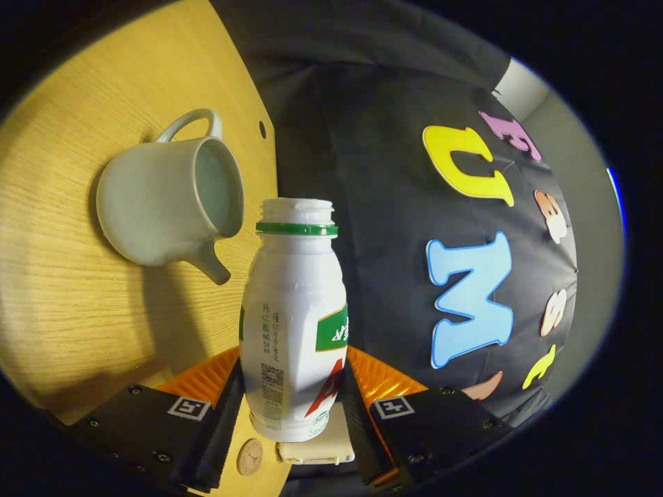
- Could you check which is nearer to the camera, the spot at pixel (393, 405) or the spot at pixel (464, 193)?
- The spot at pixel (393, 405) sits closer.
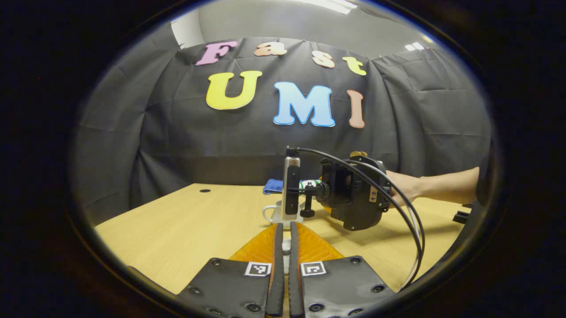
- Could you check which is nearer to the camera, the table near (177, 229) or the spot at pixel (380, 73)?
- The table near (177, 229) sits closer.
